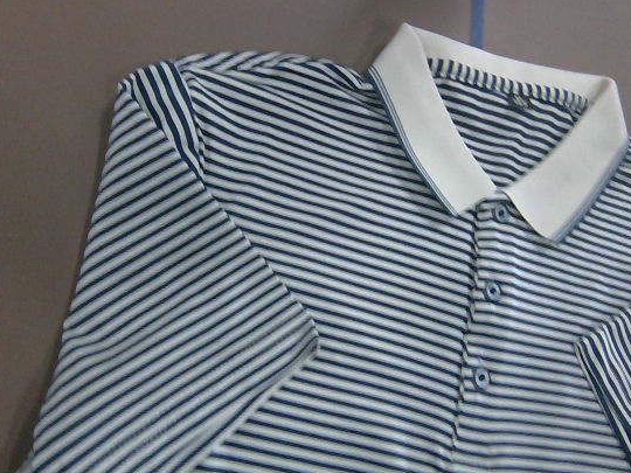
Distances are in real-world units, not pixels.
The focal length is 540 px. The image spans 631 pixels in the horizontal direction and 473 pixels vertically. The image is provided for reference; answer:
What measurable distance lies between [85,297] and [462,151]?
222 millimetres

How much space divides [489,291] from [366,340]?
0.078m

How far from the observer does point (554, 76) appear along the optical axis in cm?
35.9

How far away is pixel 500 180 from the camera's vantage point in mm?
337

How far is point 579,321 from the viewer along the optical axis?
33.3cm

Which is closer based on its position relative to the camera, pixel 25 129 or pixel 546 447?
pixel 25 129

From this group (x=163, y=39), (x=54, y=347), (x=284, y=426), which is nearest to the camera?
(x=54, y=347)

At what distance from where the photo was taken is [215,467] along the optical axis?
0.254 m

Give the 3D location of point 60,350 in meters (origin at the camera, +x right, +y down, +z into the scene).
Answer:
(-0.116, 0.052, 0.246)

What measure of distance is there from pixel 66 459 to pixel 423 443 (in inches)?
6.77

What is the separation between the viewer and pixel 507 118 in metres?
0.340

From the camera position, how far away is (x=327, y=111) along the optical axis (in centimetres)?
30.9

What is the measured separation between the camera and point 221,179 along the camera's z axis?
0.928 feet

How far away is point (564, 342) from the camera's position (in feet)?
1.074

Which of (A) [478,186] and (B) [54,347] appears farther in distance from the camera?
(A) [478,186]

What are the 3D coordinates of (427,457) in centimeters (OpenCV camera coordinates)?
(5.8, 11.5, 28.6)

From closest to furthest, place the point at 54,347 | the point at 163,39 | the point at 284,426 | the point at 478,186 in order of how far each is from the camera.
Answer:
the point at 54,347 → the point at 284,426 → the point at 163,39 → the point at 478,186

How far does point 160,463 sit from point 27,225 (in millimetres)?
124

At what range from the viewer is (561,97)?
0.352 metres

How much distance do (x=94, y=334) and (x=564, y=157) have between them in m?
0.293

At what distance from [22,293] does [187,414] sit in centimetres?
9.3

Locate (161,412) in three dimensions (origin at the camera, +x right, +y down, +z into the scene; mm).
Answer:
(-69, 79, 244)

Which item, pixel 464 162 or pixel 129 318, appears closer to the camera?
pixel 129 318
